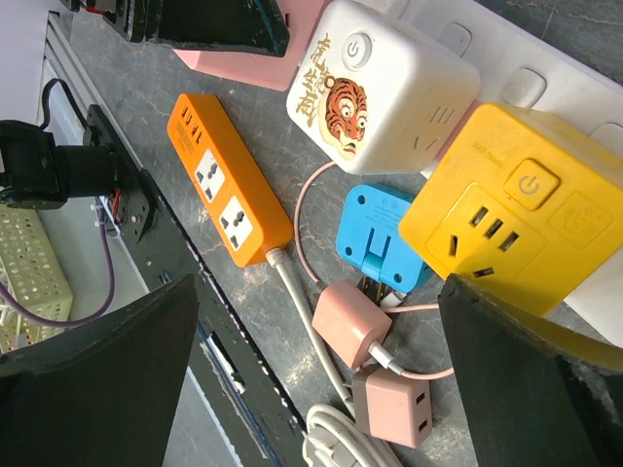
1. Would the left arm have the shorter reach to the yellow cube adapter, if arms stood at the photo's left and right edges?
no
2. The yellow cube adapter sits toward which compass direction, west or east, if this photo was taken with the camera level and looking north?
east
